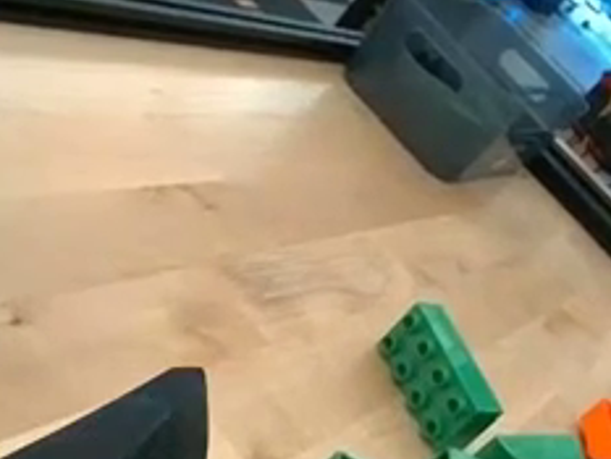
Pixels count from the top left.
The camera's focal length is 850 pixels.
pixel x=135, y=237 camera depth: 369 mm.
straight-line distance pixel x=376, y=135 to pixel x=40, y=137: 297 mm.
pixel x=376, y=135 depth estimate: 624 mm.
